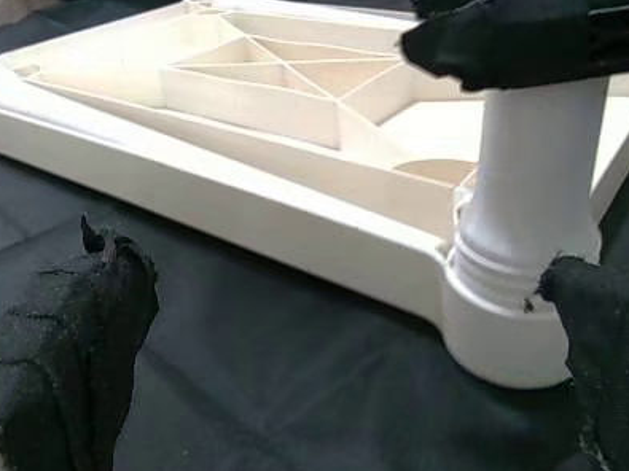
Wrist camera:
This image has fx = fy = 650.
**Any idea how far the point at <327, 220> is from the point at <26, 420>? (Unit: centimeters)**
21.6 centimeters.

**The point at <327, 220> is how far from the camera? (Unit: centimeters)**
27.7 centimeters.

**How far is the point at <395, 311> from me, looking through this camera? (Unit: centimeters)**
28.0 centimeters.

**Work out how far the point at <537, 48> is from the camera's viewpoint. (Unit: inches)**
6.2 inches.

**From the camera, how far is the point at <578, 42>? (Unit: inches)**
6.2 inches.

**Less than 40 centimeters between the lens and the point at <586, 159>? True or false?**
True.

